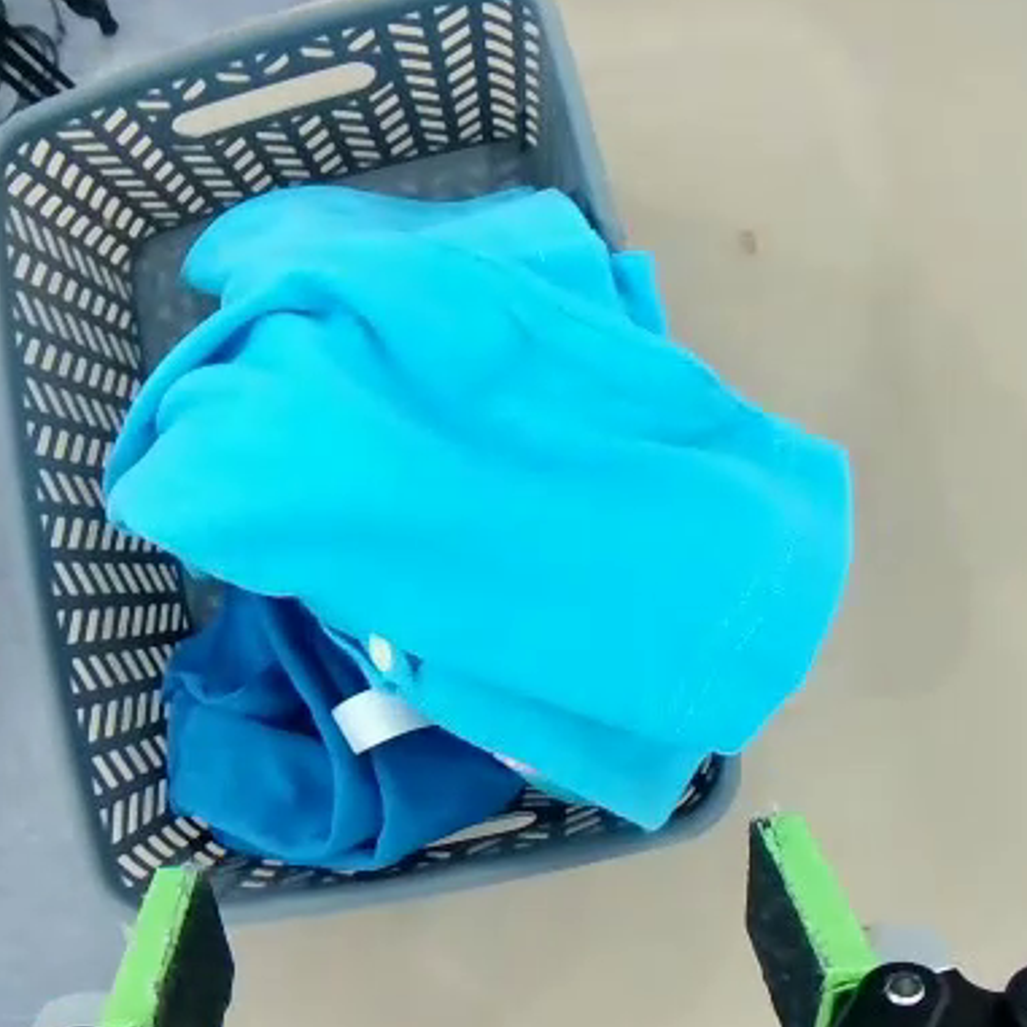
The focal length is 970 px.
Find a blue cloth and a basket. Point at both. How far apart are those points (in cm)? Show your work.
Blue cloth: pixel (435, 427), depth ≈ 25.8 cm
Basket: pixel (429, 90), depth ≈ 36.7 cm
Offset in the image plane ≈ 15.9 cm
Depth offset = 36.7 − 25.8 = 10.9 cm
Straight-line distance = √(offset in the image plane² + depth offset²) = √(15.9² + 10.9²) = 19.3 cm
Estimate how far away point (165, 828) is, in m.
0.36
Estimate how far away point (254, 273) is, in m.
0.29
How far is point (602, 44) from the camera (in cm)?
42.3
